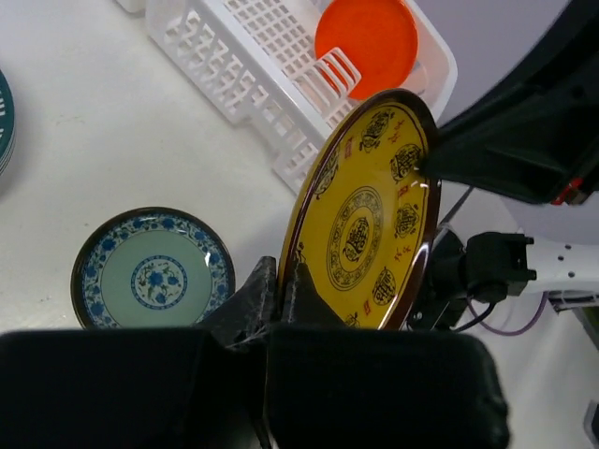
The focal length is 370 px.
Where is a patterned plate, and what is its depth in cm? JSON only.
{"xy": [362, 224], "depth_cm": 19.4}
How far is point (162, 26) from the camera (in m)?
0.426
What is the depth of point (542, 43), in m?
0.201
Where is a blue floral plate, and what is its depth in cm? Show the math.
Position in the image: (154, 268)
Endpoints: (73, 268), (232, 266)
Size in the image = √((232 − 73)² + (268 − 266)²) = 159 px
Physical size ≈ 14.6 cm
Distance = focal length × physical size / size in the image = 370 × 14.6 / 159 = 34.0 cm
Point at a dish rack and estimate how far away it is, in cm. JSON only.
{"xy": [246, 50], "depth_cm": 33.4}
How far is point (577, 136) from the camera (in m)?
0.190
